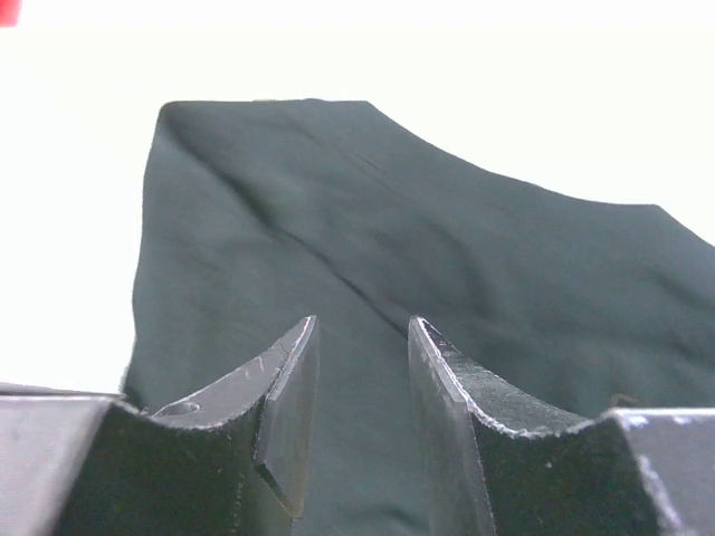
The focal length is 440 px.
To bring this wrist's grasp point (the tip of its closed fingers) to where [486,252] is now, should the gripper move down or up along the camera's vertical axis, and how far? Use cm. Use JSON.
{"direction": "up", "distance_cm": 2.7}

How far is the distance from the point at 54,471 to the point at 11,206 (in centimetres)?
31.0

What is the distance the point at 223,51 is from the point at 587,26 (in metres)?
0.17

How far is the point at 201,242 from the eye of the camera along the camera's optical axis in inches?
8.87

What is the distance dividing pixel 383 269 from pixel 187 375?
0.387 feet

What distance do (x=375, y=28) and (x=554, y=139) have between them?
0.303 ft

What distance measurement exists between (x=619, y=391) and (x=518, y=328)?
0.04 meters

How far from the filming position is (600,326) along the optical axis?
17.2cm

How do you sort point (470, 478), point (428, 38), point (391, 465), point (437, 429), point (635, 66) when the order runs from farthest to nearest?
point (391, 465), point (428, 38), point (635, 66), point (437, 429), point (470, 478)

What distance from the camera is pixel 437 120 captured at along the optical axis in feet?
0.63

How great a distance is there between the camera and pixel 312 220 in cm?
20.5

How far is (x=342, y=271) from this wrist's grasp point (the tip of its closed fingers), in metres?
0.06

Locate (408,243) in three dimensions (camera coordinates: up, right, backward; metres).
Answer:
(0.014, 0.018, -0.192)

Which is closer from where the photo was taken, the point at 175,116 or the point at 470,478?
the point at 470,478

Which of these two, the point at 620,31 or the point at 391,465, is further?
the point at 391,465

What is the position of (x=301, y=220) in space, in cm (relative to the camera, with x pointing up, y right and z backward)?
(2.6, -3.1, -20.6)

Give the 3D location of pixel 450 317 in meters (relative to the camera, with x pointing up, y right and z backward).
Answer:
(-0.018, 0.036, -0.188)

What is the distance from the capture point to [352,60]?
19.9 centimetres

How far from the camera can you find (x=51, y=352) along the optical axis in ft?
0.87

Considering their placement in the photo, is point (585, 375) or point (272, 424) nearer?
point (272, 424)

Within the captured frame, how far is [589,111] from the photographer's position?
0.17 meters

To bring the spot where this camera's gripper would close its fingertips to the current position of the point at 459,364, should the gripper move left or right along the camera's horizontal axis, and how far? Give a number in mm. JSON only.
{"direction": "right", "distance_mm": 23}

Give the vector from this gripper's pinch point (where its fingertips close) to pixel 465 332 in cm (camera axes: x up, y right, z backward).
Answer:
(-0.6, 4.3, -3.7)

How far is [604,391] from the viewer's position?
0.17m

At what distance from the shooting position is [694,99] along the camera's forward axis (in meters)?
0.16

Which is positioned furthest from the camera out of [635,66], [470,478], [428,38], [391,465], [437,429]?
[391,465]

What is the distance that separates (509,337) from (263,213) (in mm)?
126
